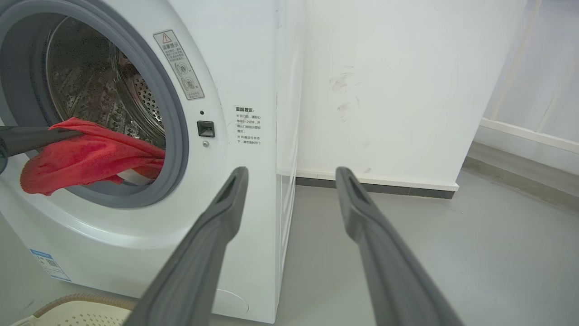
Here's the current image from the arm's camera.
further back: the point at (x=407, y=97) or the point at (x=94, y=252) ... point at (x=407, y=97)
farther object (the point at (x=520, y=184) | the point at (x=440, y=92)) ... point at (x=520, y=184)
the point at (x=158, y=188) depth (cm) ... 36.5
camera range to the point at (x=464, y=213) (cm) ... 89.0
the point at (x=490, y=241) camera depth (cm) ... 76.2
